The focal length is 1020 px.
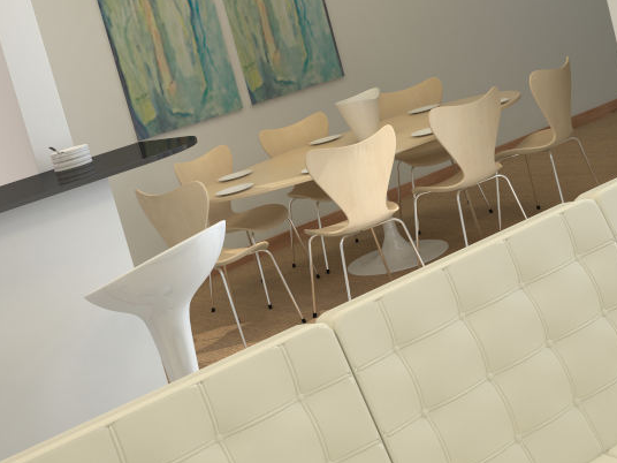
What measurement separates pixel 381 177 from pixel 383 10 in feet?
9.94

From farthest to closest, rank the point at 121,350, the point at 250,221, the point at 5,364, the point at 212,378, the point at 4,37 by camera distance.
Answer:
the point at 250,221 > the point at 4,37 > the point at 121,350 > the point at 5,364 > the point at 212,378

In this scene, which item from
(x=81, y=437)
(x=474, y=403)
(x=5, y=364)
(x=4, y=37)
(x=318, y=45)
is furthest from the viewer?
(x=318, y=45)

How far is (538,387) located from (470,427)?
0.65 ft

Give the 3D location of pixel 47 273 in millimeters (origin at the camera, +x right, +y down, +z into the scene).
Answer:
(-807, 130, 3144)

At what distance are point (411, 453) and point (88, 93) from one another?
16.0 ft

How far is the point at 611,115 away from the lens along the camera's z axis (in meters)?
8.92

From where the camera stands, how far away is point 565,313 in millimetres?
2282

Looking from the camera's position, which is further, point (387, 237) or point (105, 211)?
point (387, 237)

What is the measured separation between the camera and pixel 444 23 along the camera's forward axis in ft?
26.3

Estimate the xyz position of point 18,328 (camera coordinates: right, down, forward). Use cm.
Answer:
(-88, 29, 310)

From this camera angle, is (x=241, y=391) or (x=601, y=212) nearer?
(x=241, y=391)

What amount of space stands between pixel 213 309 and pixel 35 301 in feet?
9.63

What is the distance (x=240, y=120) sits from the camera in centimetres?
704

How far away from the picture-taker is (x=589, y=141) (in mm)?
8071

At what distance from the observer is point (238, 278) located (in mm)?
6708

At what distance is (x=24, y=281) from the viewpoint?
3107 mm

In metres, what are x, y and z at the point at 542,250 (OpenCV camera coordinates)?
(0.52, 0.04, 2.30)

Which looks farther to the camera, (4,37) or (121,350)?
(4,37)

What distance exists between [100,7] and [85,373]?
3.78 metres

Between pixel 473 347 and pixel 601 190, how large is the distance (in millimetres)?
566

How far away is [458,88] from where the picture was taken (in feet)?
26.6

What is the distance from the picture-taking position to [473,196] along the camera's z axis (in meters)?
7.24
